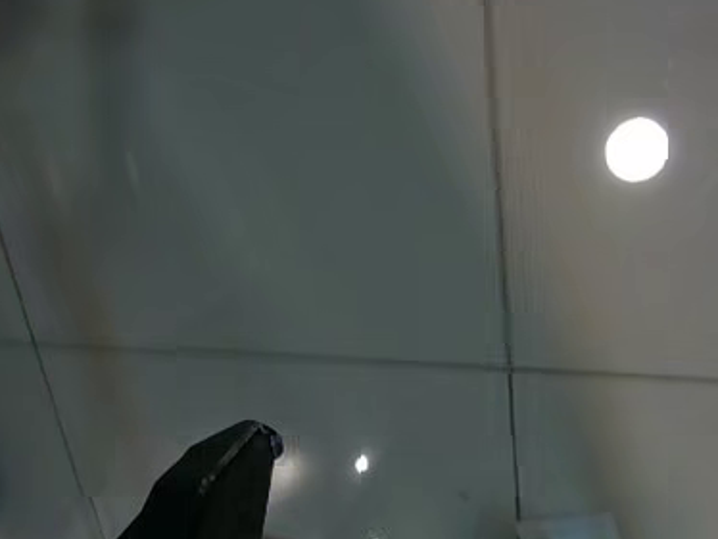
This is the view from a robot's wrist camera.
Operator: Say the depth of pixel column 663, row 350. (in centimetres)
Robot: Approximately 67.5 cm.
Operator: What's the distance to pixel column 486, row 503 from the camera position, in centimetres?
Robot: Close to 80.5 cm.
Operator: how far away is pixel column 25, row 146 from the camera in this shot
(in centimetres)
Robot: Close to 91.7 cm.
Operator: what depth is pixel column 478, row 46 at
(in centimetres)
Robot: 66.4 cm.
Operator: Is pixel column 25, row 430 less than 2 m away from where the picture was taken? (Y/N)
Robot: Y
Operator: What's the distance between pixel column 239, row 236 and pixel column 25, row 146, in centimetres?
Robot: The distance is about 26.5 cm.
